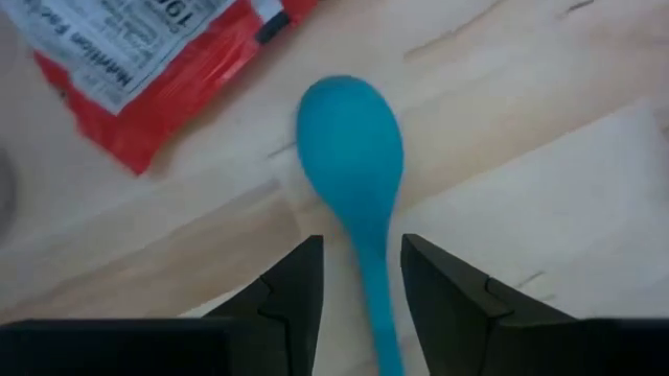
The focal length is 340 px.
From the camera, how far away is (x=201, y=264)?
0.119 metres

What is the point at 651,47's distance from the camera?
5.40 inches

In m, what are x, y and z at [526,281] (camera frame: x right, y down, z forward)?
(0.073, 0.035, 0.129)

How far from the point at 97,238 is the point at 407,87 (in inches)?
4.85

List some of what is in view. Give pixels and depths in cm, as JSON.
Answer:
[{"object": "teal spoon", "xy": [353, 157], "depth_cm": 11.3}]

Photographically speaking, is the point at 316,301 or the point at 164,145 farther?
the point at 164,145

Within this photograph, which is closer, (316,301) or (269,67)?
(316,301)

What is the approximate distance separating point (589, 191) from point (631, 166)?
0.022 meters

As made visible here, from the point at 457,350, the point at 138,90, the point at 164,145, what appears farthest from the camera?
the point at 164,145

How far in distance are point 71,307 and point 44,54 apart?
8.1 centimetres

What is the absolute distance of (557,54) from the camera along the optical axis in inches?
5.25

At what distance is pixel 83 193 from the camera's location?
0.116 metres

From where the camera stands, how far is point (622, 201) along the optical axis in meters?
0.134

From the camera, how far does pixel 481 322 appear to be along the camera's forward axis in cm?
6.1

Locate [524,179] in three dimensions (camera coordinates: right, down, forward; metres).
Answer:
(0.073, -0.005, 0.131)

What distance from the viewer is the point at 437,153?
12.8cm

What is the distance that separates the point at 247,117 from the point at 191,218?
0.041m

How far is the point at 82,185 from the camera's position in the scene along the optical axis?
11.6 centimetres
